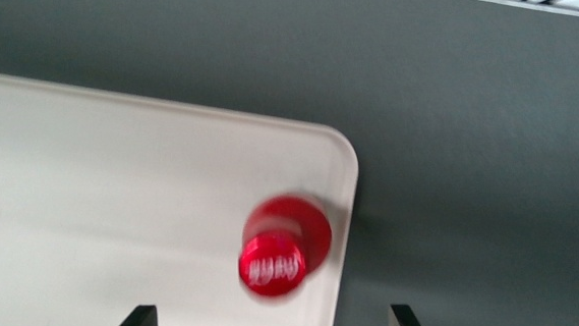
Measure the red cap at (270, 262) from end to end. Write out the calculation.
Real size ≈ 2.6 cm
Opposite edges: (256, 234), (286, 293)
Size in the image = √((286 - 256)² + (293 - 234)²) = 66 px
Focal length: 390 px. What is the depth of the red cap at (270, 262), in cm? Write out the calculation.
Depth = focal length × real size / size in the image = 390 × 2.6 / 66 = 15.4 cm
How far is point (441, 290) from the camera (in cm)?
33.0
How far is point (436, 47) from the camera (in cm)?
33.2
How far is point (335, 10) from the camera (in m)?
0.334
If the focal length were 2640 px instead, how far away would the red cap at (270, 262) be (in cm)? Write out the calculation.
Depth = focal length × real size / size in the image = 2640 × 2.6 / 66 = 104.0 cm
